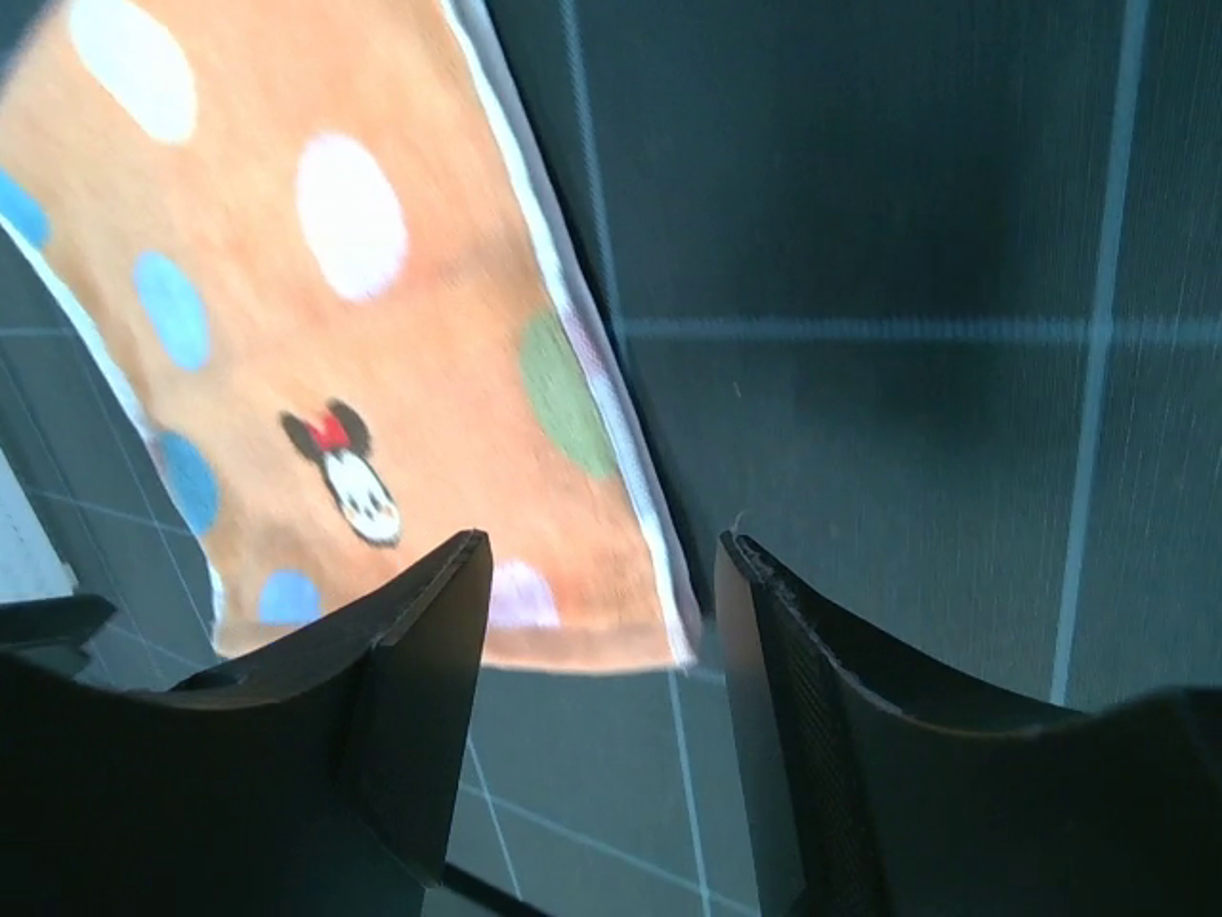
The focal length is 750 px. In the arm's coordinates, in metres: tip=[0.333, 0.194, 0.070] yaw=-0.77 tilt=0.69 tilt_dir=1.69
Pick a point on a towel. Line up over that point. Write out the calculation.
Towel: at (281, 205)
Going straight down, the gripper lands at: (720, 447)
Offset right in the image ≈ -0.146 m
Offset up in the image ≈ 0.049 m
Image right, in the arm's axes = (cos(yaw), sin(yaw)) = (cos(-0.77), sin(-0.77)) = (0.718, -0.696)
Image up, in the arm's axes = (-sin(yaw), cos(yaw)) = (0.696, 0.718)
Move = offset right × image right + offset up × image up = -0.146 × (0.718, -0.696) + 0.049 × (0.696, 0.718) = (-0.071, 0.137) m
New position = tip + move = (0.333, 0.194) + (-0.071, 0.137) = (0.262, 0.331) m
Length of the move = √((-0.071)² + 0.137²) = 0.154 m
Lined up already (within 0.02 m)? 0.154 ≥ 0.02, so no
